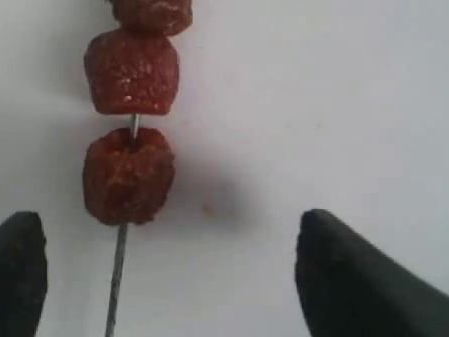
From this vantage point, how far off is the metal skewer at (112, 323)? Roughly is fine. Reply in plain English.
Close to 6 inches.
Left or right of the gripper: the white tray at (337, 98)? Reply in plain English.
The answer is right.
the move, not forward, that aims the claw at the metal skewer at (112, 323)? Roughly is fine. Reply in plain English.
Needs 1 inch left and 2 inches down to point at the metal skewer at (112, 323).
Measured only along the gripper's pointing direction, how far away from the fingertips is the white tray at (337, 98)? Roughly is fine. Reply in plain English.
The white tray at (337, 98) is 1 inch ahead.
